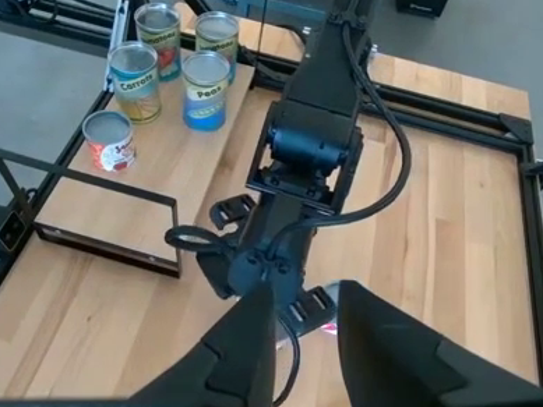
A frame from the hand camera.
When the blue-labelled can at (207, 66) is pulled away from the orange-patterned can at (108, 128), which side of the blue-labelled can at (207, 66) goes first, right or left?

right

Which side of the blue-labelled can at (207, 66), right or left in the image, would need padding to protect it from a sideways knock against the orange-patterned can at (108, 128)?

left

